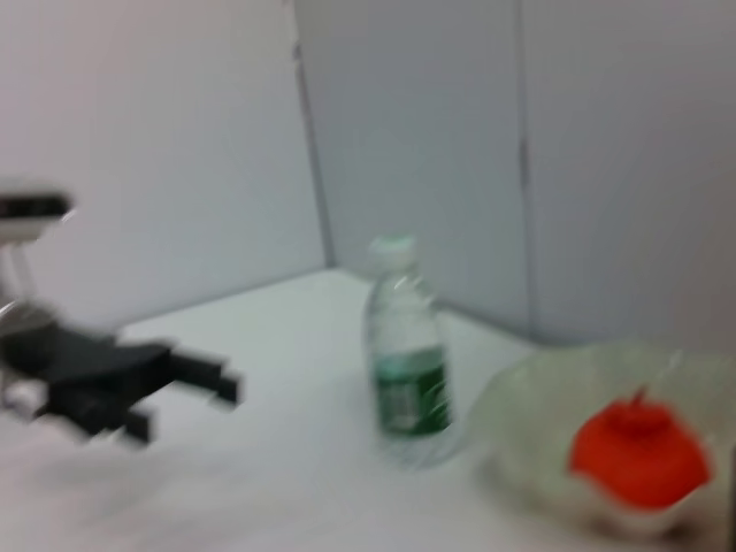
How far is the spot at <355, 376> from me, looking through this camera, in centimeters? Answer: Looks like 69.2 cm.
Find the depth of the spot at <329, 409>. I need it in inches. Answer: The spot at <329, 409> sits about 25.0 in away.
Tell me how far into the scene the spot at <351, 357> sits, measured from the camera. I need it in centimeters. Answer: About 73.4 cm.
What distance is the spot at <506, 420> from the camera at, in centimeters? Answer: Roughly 51.6 cm from the viewpoint.
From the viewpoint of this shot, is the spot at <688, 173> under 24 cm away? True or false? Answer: false
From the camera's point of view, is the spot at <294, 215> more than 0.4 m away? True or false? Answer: true
